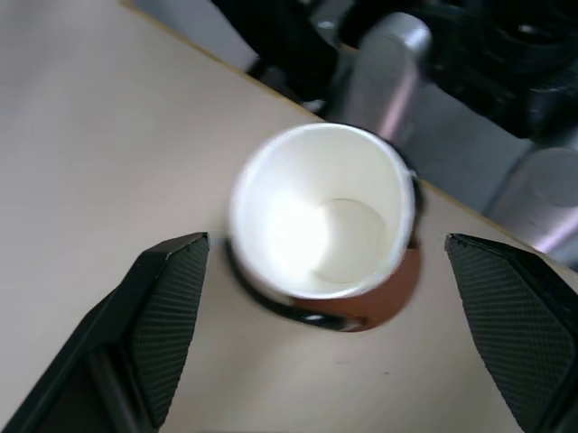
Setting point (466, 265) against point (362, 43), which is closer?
point (466, 265)

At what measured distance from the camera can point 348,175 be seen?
7.75 inches

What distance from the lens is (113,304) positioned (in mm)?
64

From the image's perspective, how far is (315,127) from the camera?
0.563 ft

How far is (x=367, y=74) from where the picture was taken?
1.471 feet

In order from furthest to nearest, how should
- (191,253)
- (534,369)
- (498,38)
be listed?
(498,38), (191,253), (534,369)

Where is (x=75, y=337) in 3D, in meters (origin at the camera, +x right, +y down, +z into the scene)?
(-0.037, 0.021, 0.061)

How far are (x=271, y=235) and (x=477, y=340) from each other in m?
0.125

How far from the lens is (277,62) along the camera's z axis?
92.2 centimetres

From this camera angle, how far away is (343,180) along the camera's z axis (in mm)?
202

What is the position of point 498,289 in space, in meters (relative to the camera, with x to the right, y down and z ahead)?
(0.047, 0.016, 0.079)

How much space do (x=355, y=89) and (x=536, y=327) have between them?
17.97 inches

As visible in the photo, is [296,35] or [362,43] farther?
[296,35]

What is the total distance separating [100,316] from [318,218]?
163 millimetres

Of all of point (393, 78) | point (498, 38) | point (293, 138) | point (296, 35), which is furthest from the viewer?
point (296, 35)

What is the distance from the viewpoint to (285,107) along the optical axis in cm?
30.6

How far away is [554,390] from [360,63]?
0.454 metres

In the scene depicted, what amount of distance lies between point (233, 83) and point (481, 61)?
9.64 inches

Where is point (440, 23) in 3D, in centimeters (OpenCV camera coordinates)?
(15.8, -20.5, 36.9)

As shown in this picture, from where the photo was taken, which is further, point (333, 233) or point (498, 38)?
point (498, 38)

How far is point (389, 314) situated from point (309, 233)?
0.071m

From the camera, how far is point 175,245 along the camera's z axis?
0.084m

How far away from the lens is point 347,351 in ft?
0.792
